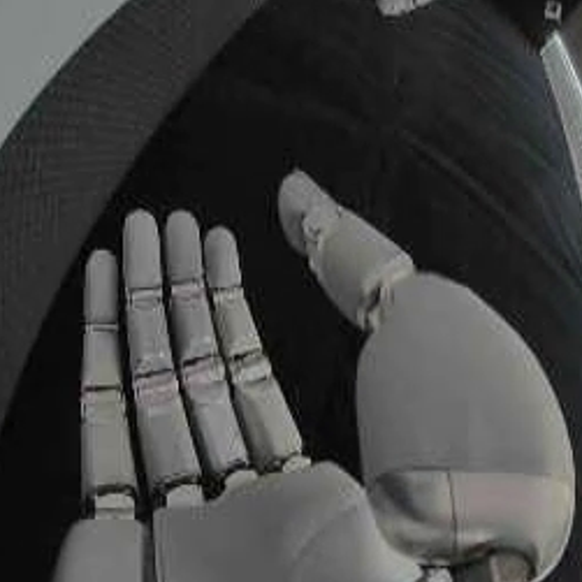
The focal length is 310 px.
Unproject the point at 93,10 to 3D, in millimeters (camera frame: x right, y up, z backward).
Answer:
(-137, 151, -156)

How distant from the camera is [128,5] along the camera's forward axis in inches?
7.38

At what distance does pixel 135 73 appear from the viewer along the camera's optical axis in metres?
0.244

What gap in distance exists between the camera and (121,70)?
224 millimetres

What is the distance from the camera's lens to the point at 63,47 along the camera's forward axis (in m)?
0.149

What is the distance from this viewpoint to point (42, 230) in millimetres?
209

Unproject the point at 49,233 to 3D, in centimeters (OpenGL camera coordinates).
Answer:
(-20.6, 3.9, -22.0)

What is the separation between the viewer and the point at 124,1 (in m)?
0.180

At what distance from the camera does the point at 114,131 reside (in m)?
0.256

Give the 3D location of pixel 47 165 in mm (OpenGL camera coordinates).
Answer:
(-183, 74, -187)

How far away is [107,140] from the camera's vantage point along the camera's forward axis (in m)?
0.252

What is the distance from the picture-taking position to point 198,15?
296mm
